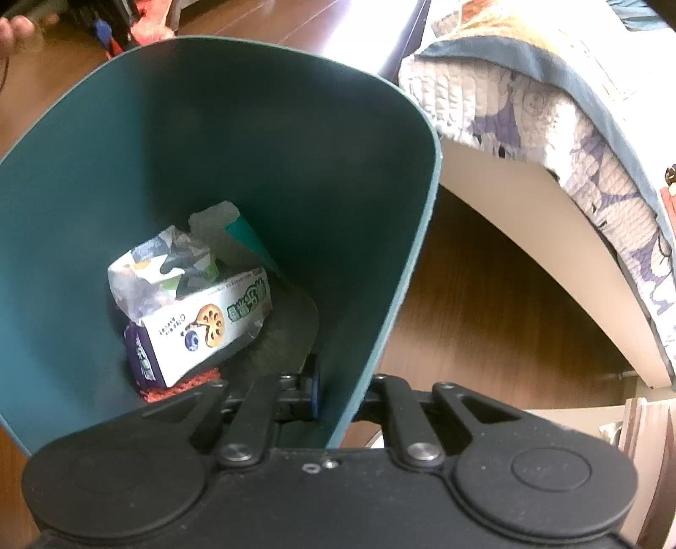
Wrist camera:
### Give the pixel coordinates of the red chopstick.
no red chopstick in this image

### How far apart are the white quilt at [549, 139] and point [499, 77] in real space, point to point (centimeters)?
8.0 cm

